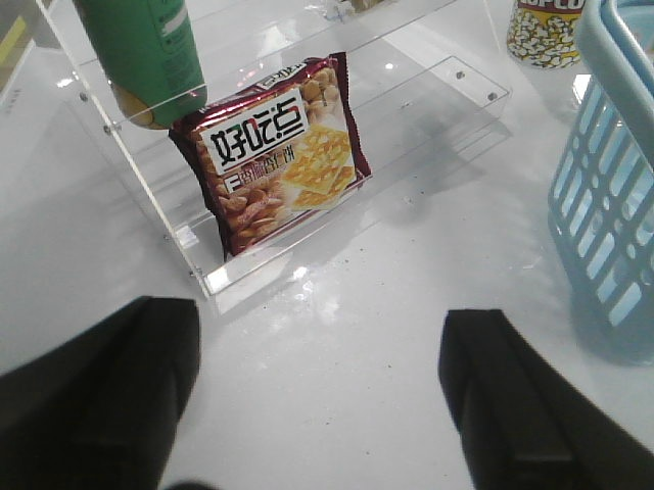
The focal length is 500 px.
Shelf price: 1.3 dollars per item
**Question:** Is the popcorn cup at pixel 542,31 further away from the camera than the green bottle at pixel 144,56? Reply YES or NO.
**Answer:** YES

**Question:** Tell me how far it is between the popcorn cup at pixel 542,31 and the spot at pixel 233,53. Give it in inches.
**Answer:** 13.5in

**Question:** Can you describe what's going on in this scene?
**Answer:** Two dark gripper fingers reach in from the bottom over a pale, shiny tabletop. Ahead of them is a transparent stand with a snack packet on it and a green cylindrical container close by. A light blue perforated basket is on the right, with part of a container with a popcorn pattern behind it.

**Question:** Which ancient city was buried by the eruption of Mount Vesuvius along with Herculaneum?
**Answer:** Pompeii

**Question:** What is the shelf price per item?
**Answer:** The shelf price is 1.3 dollars per item.

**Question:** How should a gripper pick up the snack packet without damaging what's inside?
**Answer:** Gently, by its sealed edge

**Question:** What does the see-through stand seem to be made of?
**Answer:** It seems to be made of clear plastic, possibly acrylic.

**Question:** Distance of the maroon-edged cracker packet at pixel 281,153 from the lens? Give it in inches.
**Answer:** 14.8in

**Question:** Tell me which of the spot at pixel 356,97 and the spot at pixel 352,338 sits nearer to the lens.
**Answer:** The spot at pixel 352,338

